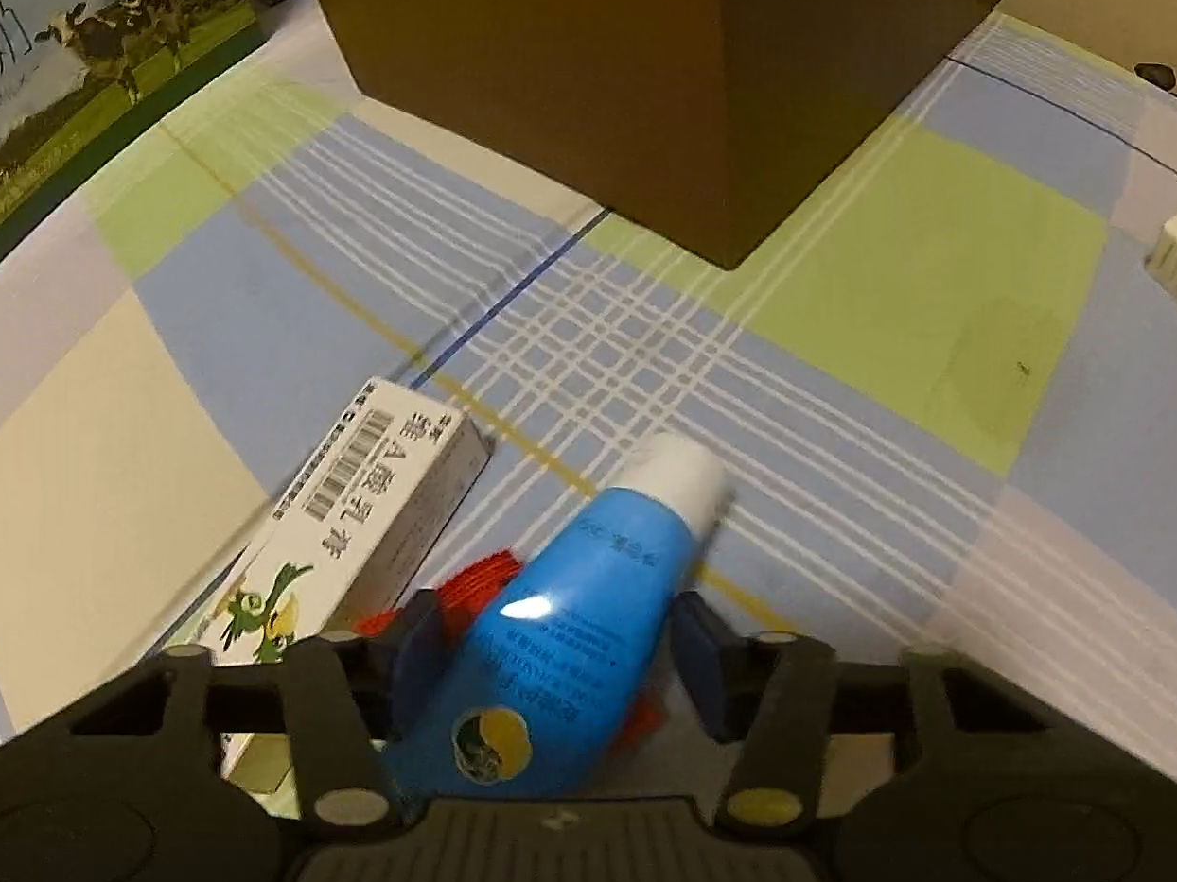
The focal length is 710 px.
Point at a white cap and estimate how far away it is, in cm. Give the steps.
Pixel: (676, 474)
Edge pixels: (632, 451), (722, 508)
Size in pixels = sqrt((722 - 632)^2 + (508 - 451)^2) = 107 px
Real size ≈ 2.8 cm
Depth = focal length * real size / size in pixels = 710 * 2.8 / 107 = 18.6 cm
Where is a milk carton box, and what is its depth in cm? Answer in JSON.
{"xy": [28, 83], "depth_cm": 30.3}
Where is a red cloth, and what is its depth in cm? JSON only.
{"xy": [474, 583], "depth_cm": 17.7}
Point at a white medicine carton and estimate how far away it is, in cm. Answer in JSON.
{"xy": [371, 516], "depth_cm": 18.7}
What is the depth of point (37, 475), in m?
0.251
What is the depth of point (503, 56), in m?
0.233
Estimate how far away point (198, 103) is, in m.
0.390
